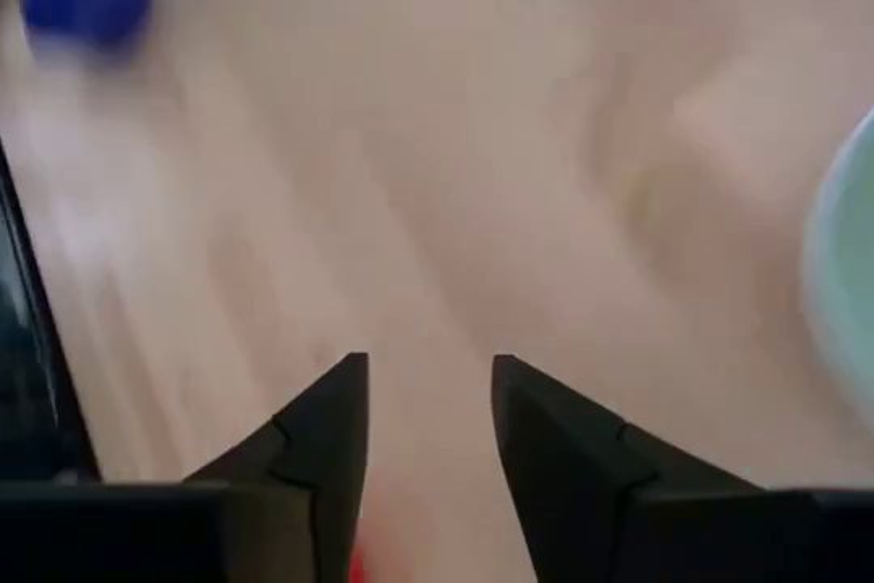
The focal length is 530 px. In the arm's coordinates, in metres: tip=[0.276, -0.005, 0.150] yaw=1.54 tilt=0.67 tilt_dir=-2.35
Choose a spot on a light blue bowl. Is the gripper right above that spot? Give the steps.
Light blue bowl: at (853, 264)
Where the gripper would land: (581, 351)
Offset right in the picture ≈ 0.098 m
Offset up in the picture ≈ 0.034 m
Picture right, in the arm's axes = (cos(yaw), sin(yaw)) = (cos(1.54), sin(1.54)) = (0.031, 1.000)
Picture up, in the arm's axes = (-sin(yaw), cos(yaw)) = (-1.000, 0.031)
Move = offset right · picture right + offset up · picture up = 0.098 · (0.031, 1.000) + 0.034 · (-1.000, 0.031) = (-0.031, 0.099) m
Goal = tip + move = (0.276, -0.005) + (-0.031, 0.099) = (0.245, 0.094) m
Distance to move = √((-0.031)² + 0.099²) = 0.104 m
Lined up (within 0.02 m)? 0.104 ≥ 0.02, so no
